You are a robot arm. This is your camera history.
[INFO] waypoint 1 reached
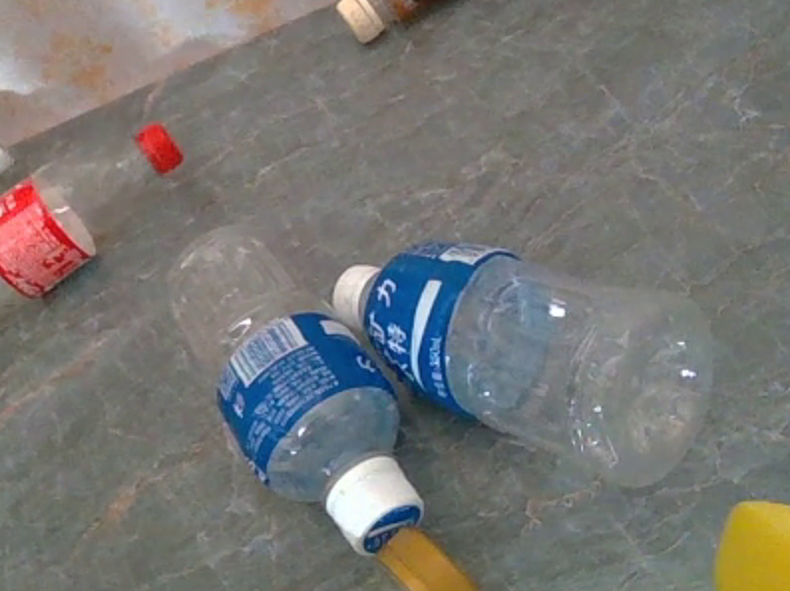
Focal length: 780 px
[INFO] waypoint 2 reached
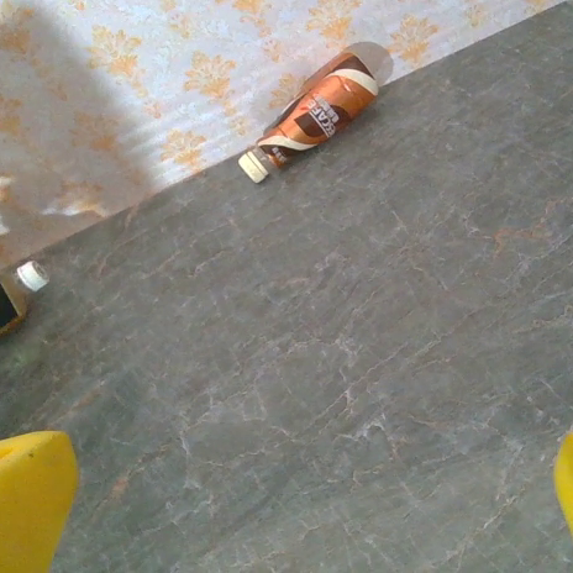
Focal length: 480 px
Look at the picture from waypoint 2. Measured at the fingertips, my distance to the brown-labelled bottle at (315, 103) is 44.9 centimeters.
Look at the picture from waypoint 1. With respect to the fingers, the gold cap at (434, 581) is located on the right.
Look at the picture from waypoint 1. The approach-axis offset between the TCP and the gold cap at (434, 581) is 12.0 centimeters.
